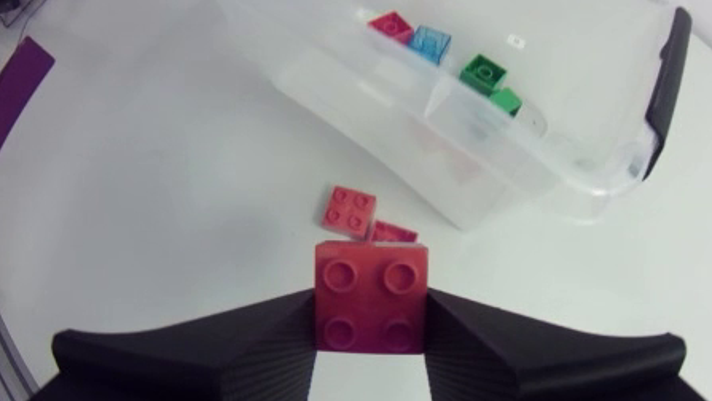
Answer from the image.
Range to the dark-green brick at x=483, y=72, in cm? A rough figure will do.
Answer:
About 29 cm.
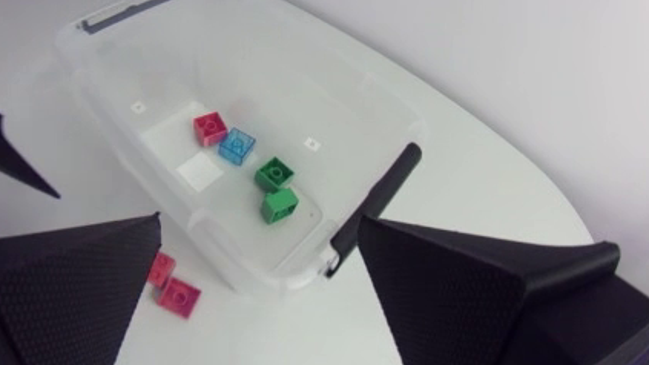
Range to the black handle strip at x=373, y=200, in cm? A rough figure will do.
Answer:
About 21 cm.
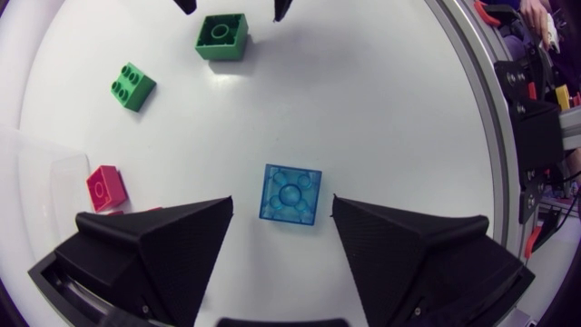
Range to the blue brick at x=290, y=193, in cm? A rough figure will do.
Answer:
About 11 cm.
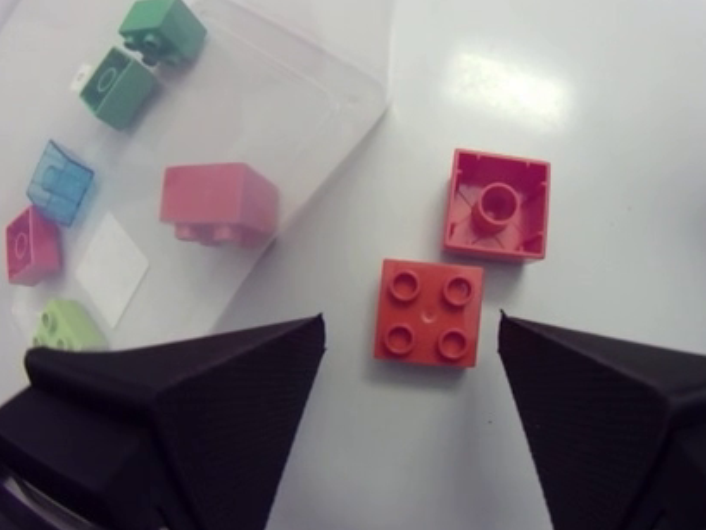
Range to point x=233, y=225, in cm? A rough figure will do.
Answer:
About 12 cm.
